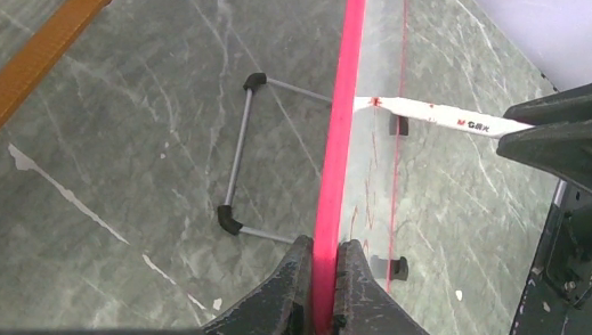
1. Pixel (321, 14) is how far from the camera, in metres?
about 0.544 metres
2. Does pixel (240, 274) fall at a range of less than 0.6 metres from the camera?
yes
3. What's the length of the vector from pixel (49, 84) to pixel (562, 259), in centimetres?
about 55.2 centimetres
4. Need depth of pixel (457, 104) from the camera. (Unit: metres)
about 0.596 metres
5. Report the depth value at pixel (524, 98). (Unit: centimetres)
about 67.5 centimetres
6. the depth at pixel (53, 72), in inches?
about 15.1 inches
